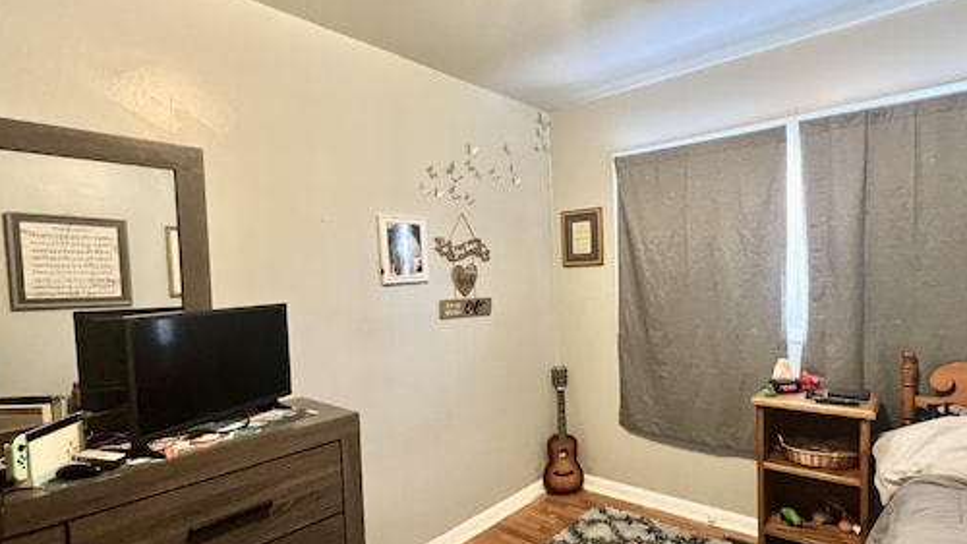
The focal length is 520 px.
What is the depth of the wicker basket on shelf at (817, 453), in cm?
220.8
